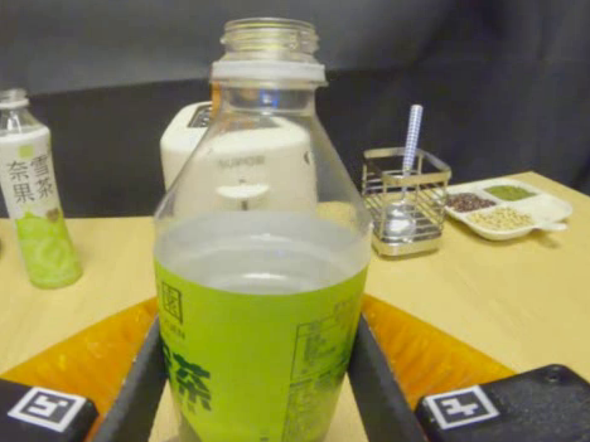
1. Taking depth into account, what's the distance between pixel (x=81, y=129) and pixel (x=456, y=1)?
As the crow flies, pixel (x=81, y=129) to pixel (x=456, y=1) is 64.9 centimetres.
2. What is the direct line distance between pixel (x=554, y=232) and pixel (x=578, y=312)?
The direct distance between pixel (x=554, y=232) and pixel (x=578, y=312) works out to 17.3 centimetres.
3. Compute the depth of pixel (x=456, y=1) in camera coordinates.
The image puts pixel (x=456, y=1) at a depth of 54.1 centimetres.
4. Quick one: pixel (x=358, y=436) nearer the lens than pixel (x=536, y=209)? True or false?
true
